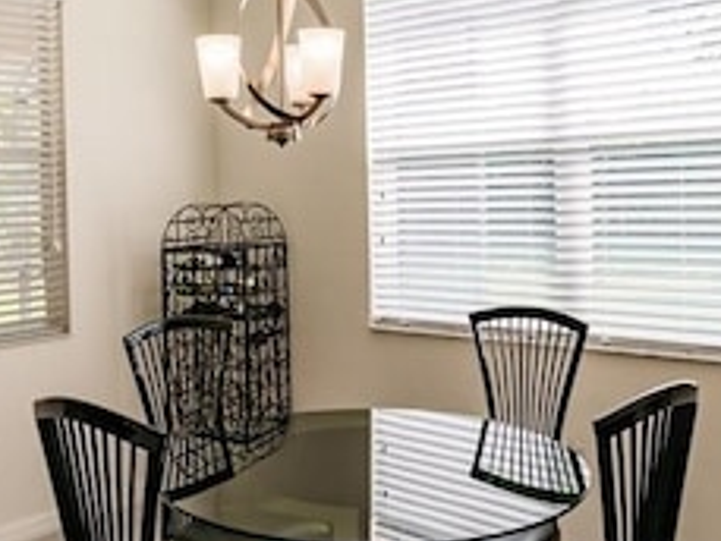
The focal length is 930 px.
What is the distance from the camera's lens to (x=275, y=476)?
239cm

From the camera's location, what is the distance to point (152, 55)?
440cm

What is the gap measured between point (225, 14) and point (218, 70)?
2441 millimetres

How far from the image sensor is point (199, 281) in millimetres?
4323

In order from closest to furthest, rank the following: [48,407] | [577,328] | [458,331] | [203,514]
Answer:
[48,407] < [203,514] < [577,328] < [458,331]

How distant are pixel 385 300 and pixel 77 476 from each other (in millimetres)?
2578

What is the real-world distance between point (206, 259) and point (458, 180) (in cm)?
124

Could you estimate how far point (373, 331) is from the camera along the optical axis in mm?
4172

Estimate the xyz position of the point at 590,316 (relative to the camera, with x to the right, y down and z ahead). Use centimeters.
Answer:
(86, 16, 352)

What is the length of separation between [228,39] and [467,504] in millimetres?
1293

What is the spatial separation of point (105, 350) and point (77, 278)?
37 cm

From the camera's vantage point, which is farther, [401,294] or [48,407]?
[401,294]

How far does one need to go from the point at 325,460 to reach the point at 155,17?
2.73 metres

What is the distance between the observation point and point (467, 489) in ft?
7.43

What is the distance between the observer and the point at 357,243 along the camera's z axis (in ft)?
13.8

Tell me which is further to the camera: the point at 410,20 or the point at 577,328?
the point at 410,20

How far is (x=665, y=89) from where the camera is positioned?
325 cm

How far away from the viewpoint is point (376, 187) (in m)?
4.15

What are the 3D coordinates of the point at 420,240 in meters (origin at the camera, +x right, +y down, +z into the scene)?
(0.26, -0.14, 4.03)

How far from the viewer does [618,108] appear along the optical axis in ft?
11.1

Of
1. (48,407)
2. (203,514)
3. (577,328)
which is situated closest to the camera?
(48,407)

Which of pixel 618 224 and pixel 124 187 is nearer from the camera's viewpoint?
pixel 618 224

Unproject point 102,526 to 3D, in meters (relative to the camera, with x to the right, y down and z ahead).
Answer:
(-0.47, 0.46, 1.71)
